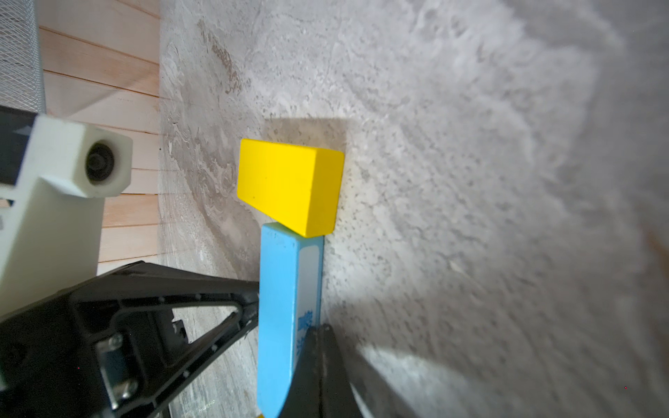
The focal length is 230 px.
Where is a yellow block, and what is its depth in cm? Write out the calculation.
Pixel: (289, 180)
Edge pixels: (283, 224), (293, 145)
Size in the image = √((293 − 283)² + (224 − 145)²) = 80 px
Actual size ≈ 2.8 cm
Distance = focal length × actual size ÷ size in the image = 230 × 2.8 ÷ 80 = 8.1 cm
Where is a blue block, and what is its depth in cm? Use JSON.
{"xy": [291, 254], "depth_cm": 8.5}
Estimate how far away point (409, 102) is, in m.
0.07
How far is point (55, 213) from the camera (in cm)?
9.6
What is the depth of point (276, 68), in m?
0.12
